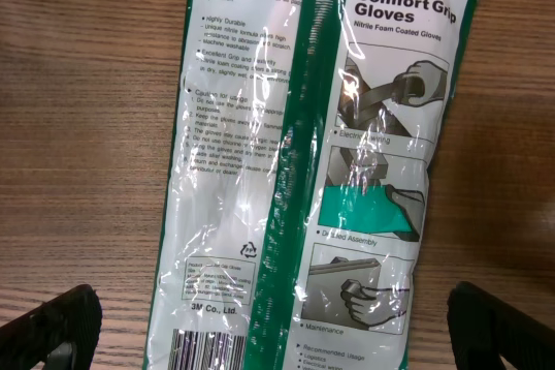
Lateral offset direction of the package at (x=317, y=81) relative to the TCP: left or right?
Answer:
Confirmed: right.
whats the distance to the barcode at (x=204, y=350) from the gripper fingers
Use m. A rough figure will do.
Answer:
0.09 m.
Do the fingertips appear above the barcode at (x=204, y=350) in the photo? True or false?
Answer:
True.
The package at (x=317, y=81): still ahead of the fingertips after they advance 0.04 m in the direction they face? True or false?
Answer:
true
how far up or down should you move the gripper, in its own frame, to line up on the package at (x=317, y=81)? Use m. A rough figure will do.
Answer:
It's 0.05 m up.
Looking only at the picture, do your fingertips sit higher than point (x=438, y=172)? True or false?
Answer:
False.
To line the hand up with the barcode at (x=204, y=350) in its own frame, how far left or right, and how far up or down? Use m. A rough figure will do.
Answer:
You'd move 0.03 m left and 0.08 m down.
